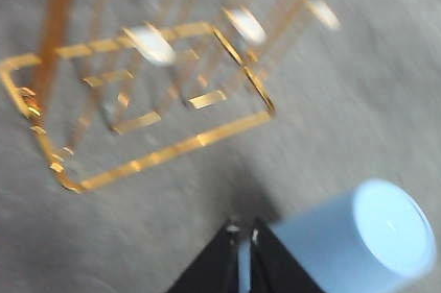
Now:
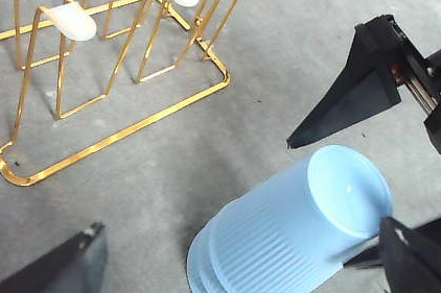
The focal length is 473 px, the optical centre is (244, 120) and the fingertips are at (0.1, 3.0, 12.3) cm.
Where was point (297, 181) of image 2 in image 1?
[340, 213]
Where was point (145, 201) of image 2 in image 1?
[185, 219]
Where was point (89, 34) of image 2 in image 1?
[166, 57]
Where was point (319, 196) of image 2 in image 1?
[364, 229]
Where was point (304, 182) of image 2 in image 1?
[349, 214]
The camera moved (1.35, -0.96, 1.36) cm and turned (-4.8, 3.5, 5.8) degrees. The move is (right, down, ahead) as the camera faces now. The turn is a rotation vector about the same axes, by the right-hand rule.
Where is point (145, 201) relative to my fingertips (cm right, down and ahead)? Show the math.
Match in image 1: (185, 219)
Lens distortion: small
With the camera's turn undone = (185, 219) rotated by (4.8, -3.5, -5.8) degrees = (165, 186)
Parallax in x = 165 - 145 = 20 px
Pixels from centre = 165 - 244 = -79 px
Depth = (focal length * move right - pixels from centre * move ahead) / parallax = (473 * 1.35 - (-79) * 1.36) / 20 = (638.55 - (-107.44)) / 20 = 745.99 / 20 = 37.3 cm
Right of the camera = (x - centre x) * depth / focal length = (145 - 244) * 37.3 / 473 = -7.8 cm
Down from the camera = (y - centre y) * depth / focal length = (201 - 120) * 37.3 / 473 = 6.4 cm
From the fingertips = (right, down, depth) - fingertips = (-7.8, 6.4, 37.3) - (0.1, 3.0, 12.3) = (-7.9, 3.4, 25.0) cm
Is that point where the fingertips would close? no
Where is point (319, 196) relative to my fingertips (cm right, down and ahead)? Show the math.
Match in image 1: (364, 229)
Lens distortion: small
With the camera's turn undone = (364, 229) rotated by (4.8, -3.5, -5.8) degrees = (340, 176)
Parallax in x = 340 - 319 = 21 px
Pixels from centre = 340 - 244 = 96 px
Depth = (focal length * move right - pixels from centre * move ahead) / parallax = (473 * 1.35 - 96 * 1.36) / 21 = (638.55 - 130.56) / 21 = 507.99 / 21 = 24.2 cm
Right of the camera = (x - centre x) * depth / focal length = (319 - 244) * 24.2 / 473 = 3.8 cm
Down from the camera = (y - centre y) * depth / focal length = (196 - 120) * 24.2 / 473 = 3.9 cm
From the fingertips = (right, down, depth) - fingertips = (3.8, 3.9, 24.2) - (0.1, 3.0, 12.3) = (3.7, 0.9, 11.9) cm
Is that point where the fingertips would close? no
